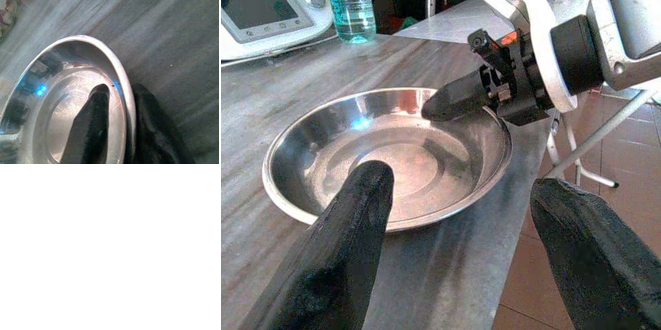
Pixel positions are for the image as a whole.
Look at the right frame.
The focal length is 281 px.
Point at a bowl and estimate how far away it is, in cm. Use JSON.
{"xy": [344, 148], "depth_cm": 23.3}
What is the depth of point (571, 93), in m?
0.180
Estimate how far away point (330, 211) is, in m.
0.070
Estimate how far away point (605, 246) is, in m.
0.064
